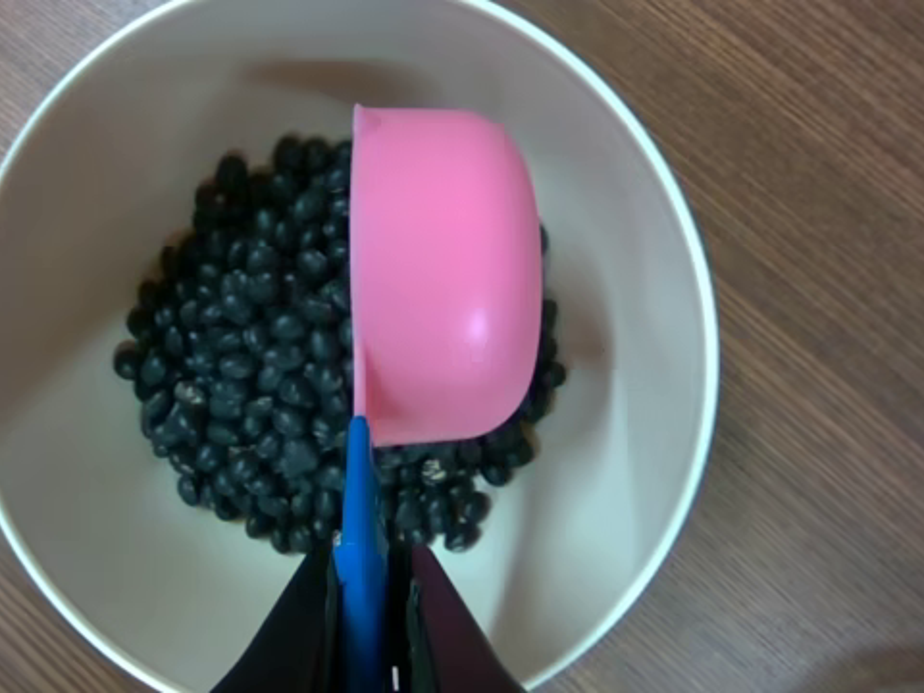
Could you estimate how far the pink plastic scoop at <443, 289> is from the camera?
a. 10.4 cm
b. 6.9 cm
a

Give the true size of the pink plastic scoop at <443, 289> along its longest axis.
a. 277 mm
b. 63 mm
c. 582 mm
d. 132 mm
b

